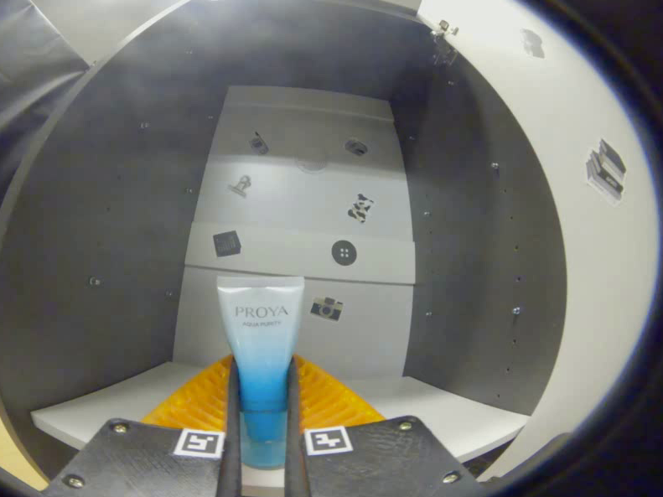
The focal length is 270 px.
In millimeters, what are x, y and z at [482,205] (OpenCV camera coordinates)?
(182, -56, 288)

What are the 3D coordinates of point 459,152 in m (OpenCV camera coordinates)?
(0.183, -0.146, 0.327)

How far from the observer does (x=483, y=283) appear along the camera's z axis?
0.908 feet

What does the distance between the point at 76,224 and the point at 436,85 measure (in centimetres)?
51.2

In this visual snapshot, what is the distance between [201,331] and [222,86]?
20.87 inches

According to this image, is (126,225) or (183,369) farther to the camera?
(183,369)

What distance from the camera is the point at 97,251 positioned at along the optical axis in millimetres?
160

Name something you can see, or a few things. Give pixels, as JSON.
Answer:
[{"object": "white cabinet door", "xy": [593, 216]}, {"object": "white-to-blue cosmetic tube", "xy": [260, 351]}]

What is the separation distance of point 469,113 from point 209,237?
0.435 metres

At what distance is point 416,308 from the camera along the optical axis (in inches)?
16.72

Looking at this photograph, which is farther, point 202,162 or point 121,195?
point 202,162

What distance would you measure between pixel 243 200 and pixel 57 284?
1.101 feet

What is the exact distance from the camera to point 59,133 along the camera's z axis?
92 millimetres

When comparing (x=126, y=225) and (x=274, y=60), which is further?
(x=274, y=60)

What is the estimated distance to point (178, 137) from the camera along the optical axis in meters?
0.293

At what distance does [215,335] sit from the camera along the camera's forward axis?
361 millimetres

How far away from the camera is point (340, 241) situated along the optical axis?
0.441 metres

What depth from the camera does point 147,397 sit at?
17.7 centimetres
